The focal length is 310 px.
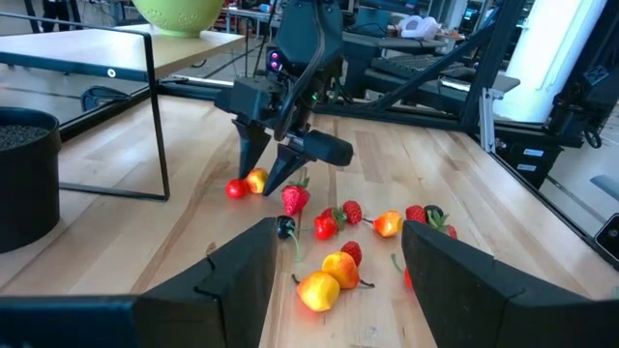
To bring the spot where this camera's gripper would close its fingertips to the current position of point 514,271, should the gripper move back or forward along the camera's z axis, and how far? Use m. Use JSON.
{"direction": "back", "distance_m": 0.041}

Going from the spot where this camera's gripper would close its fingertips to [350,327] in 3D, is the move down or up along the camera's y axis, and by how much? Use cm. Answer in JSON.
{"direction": "down", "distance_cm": 10.6}

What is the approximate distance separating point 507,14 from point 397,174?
0.421m

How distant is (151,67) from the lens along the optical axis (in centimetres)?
29.7

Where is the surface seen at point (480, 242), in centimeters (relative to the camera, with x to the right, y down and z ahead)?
(20.8, 8.1, 38.6)

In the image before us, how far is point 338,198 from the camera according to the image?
1.406ft

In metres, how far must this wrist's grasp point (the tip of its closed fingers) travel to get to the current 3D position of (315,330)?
0.179

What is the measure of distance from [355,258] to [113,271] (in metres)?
0.221

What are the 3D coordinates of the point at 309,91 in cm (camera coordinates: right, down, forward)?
(-0.3, -8.8, 32.3)

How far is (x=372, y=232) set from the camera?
1.216ft

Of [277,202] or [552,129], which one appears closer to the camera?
[277,202]

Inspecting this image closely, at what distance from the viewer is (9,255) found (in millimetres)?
278

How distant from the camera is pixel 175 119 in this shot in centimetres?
58.3

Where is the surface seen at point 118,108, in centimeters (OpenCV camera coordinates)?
(-35.9, -12.7, 57.6)

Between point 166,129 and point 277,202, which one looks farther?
point 166,129

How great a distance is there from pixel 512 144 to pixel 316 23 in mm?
748

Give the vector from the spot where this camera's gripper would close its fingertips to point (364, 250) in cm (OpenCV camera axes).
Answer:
(4.6, 6.2, 23.3)

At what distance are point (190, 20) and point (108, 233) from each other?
0.641 metres

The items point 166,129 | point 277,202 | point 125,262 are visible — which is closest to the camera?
point 125,262

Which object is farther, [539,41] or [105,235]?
[539,41]

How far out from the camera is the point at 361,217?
15.14 inches

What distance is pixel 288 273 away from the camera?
0.990 ft

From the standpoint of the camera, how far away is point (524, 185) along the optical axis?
53.2cm

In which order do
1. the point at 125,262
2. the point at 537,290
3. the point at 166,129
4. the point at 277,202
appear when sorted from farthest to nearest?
1. the point at 166,129
2. the point at 277,202
3. the point at 125,262
4. the point at 537,290

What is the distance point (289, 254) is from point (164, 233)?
0.133m

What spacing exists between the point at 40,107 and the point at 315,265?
17.89 inches

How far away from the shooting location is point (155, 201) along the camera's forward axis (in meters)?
0.371
